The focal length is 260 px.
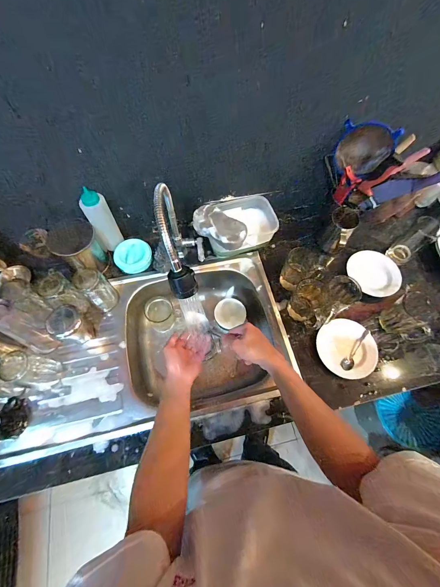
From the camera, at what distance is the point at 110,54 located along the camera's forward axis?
526mm

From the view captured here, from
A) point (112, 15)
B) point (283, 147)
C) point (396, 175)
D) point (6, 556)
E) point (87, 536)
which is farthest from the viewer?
point (87, 536)

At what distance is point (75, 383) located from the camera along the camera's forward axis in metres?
0.608

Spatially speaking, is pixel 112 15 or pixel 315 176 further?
pixel 315 176

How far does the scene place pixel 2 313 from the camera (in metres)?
0.506

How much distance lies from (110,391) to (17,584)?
110.1 centimetres

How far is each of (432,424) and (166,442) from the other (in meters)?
1.367

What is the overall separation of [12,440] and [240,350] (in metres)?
0.526

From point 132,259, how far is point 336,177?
61.6cm

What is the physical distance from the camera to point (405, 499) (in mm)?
296

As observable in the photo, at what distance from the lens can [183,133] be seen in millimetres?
634

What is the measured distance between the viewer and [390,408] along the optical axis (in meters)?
1.167

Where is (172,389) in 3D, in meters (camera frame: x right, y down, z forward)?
(-0.094, 0.187, 0.506)

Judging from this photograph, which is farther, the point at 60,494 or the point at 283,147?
the point at 60,494

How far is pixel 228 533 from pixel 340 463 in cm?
18.9

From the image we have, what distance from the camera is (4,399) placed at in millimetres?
588

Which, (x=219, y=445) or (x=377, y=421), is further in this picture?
(x=219, y=445)

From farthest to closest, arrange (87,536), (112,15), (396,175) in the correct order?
(87,536) → (396,175) → (112,15)

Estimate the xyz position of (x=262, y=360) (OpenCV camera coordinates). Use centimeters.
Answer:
(7.8, 12.3, 47.4)

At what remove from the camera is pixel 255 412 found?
58.9 cm

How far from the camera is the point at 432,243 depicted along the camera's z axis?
28.66 inches

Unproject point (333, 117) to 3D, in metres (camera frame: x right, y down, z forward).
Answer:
(0.280, -0.436, 0.641)

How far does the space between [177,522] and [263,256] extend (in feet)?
2.133
